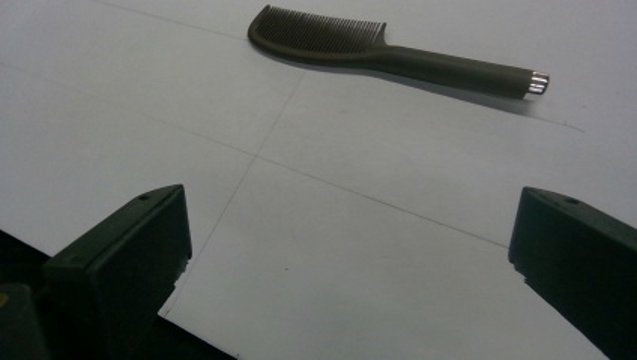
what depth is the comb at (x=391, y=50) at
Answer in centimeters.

It's 22.7 centimeters away.

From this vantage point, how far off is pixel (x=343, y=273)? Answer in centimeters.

It's about 18.1 centimeters away.

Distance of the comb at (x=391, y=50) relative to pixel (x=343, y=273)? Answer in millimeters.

About 154 millimeters apart.

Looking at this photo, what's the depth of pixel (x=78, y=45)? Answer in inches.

Approximately 10.9 inches.

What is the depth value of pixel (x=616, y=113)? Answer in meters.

Maybe 0.208 meters.

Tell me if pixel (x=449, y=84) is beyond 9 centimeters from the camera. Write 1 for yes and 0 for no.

1

